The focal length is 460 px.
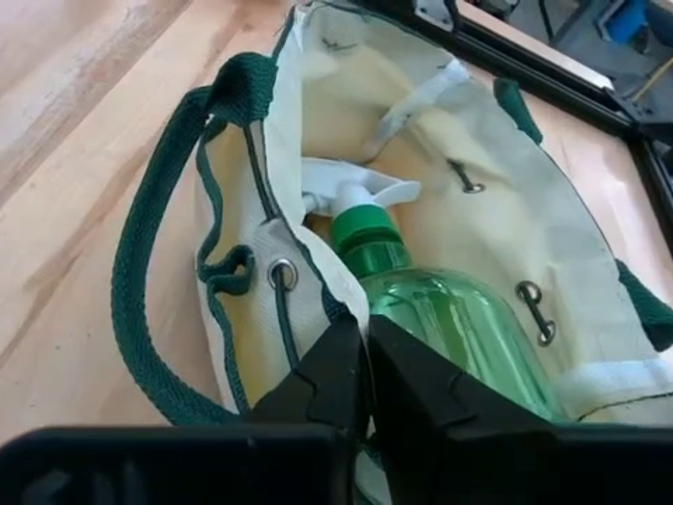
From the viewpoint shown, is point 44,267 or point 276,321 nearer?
point 276,321

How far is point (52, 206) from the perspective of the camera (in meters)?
0.24

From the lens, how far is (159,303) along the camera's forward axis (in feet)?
0.77

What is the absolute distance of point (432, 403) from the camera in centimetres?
6.4

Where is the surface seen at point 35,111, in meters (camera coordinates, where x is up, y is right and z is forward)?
(0.089, -0.189, 0.274)

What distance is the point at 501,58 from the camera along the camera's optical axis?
0.56 m

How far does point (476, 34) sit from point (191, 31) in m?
0.37

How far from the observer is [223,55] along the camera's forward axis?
38.2cm

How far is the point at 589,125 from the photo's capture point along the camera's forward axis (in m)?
0.59

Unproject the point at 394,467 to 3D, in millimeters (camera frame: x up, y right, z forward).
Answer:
(-38, 10, 80)

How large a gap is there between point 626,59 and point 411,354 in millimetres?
4245

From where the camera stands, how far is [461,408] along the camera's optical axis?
6.2 cm

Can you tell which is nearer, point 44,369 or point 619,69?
point 44,369

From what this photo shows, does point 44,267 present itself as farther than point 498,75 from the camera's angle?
No

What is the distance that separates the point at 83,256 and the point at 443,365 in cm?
22.0

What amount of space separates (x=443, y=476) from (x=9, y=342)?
21.4cm

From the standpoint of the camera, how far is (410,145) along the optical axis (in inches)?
8.76
